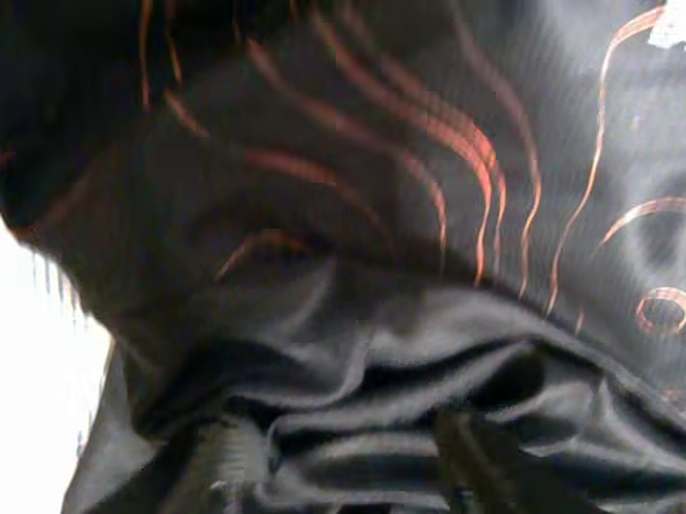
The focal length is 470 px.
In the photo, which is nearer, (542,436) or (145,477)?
(145,477)

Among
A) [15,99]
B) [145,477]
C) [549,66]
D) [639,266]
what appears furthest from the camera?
[639,266]

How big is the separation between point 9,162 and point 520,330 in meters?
0.130

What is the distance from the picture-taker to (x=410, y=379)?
0.128 meters

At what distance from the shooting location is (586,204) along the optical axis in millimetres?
128

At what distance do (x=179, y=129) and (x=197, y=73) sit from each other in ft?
0.040

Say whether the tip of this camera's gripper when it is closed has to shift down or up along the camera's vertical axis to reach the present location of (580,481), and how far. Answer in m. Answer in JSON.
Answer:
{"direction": "down", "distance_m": 0.040}

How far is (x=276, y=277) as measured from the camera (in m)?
0.111

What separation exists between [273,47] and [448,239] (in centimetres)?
6.2

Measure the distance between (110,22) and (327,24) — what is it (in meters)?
0.042

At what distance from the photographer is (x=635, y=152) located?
12.5 centimetres

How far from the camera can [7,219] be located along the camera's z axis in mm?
93

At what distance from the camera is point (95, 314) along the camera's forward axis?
0.103m

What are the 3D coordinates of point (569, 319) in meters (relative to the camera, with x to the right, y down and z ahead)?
(0.067, 0.018, 0.137)

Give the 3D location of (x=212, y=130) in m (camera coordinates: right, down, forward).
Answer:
(-0.028, -0.027, 0.100)

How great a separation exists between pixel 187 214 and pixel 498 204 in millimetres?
77

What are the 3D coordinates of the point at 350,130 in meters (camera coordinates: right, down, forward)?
(0.002, -0.029, 0.106)

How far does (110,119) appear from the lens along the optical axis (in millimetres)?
94

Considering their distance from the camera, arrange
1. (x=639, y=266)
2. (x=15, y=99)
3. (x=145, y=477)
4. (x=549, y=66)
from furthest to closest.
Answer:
(x=639, y=266) > (x=549, y=66) > (x=15, y=99) > (x=145, y=477)

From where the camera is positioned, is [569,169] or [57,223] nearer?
[57,223]

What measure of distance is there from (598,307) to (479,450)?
8.8cm

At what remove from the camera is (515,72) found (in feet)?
0.360

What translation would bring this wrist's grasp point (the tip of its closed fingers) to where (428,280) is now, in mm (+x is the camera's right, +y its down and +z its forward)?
(24, -28, 27)

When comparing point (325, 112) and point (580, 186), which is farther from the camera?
point (580, 186)

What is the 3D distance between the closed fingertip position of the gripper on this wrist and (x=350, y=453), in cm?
4.2

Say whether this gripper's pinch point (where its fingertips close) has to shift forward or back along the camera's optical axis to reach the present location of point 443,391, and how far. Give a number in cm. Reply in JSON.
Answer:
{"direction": "forward", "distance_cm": 3.6}

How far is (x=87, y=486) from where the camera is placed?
11.4cm
